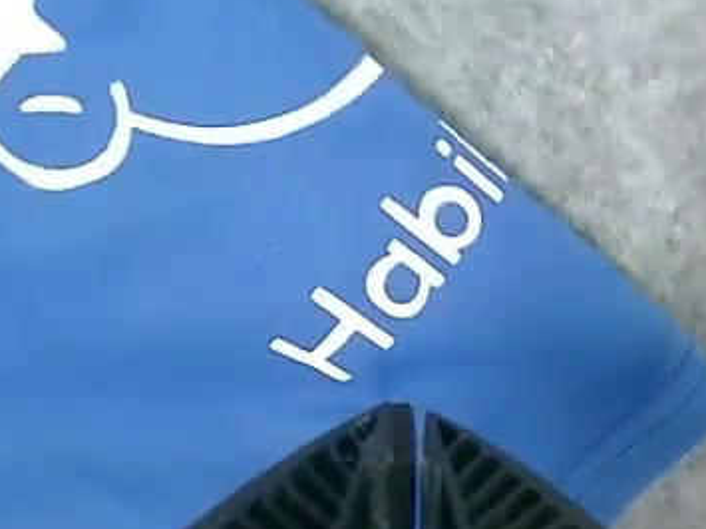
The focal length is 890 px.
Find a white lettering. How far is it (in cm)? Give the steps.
Position in the image: (388, 277)
Edges: (374, 263), (426, 303)
Span in the image = √((426 − 374)² + (303 − 263)²) = 66 px
True span ≈ 1.5 cm
Distance from the camera = focal length × true span ÷ span in the image = 890 × 1.5 ÷ 66 = 20.2 cm
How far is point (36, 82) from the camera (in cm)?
17.2
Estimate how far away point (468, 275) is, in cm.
20.0
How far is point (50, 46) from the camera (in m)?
0.171
